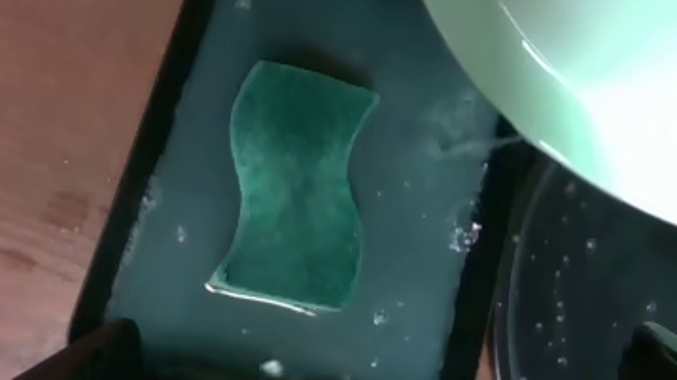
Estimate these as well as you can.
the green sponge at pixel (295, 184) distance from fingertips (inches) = 8
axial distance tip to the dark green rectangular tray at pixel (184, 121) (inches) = 9
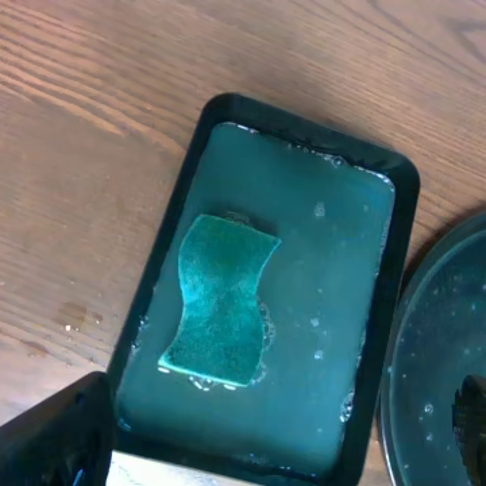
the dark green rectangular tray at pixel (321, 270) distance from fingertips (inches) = 11
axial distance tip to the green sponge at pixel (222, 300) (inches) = 8
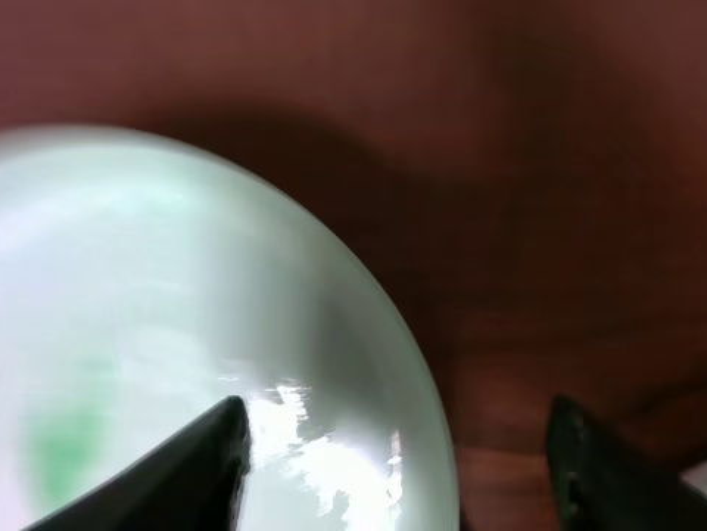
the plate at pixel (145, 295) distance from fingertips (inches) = 4
